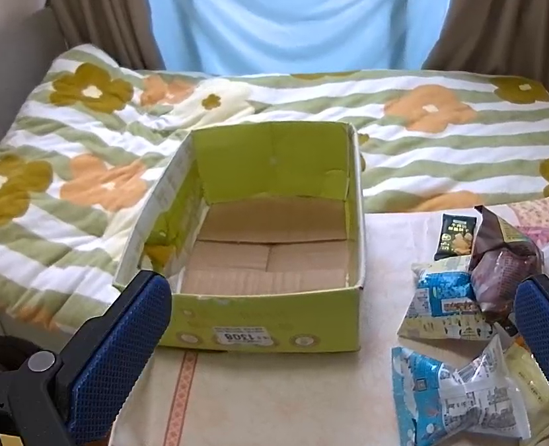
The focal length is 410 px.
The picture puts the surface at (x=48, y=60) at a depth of 135.5 centimetres.
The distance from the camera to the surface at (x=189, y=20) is 159.0 centimetres.
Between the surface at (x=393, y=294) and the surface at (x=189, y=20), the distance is 154.4 centimetres.
